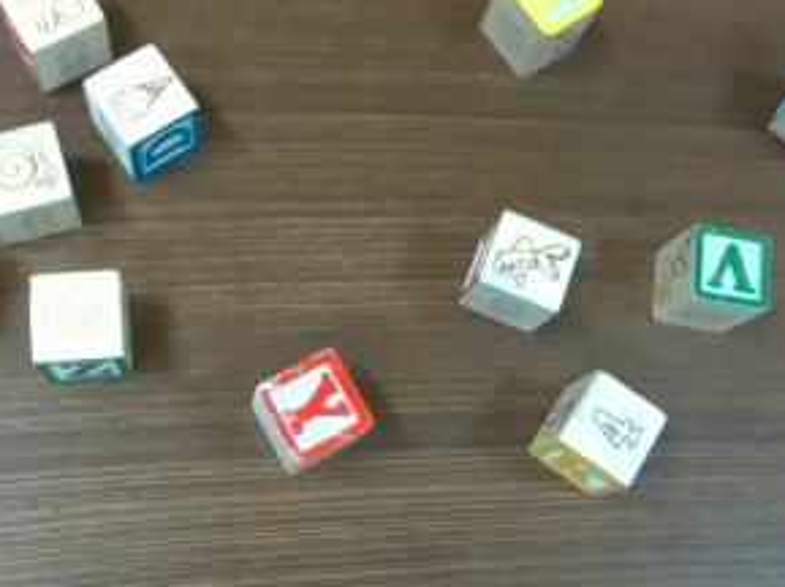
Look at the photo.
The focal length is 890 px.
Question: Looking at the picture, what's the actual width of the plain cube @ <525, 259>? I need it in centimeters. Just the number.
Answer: 3.4

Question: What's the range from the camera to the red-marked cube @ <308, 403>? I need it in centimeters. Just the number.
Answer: 29.1

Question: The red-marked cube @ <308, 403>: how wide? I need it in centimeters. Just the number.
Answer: 3.2

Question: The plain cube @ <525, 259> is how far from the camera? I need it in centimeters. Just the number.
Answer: 31.0

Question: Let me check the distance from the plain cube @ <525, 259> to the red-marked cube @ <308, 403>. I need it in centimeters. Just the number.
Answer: 9.4

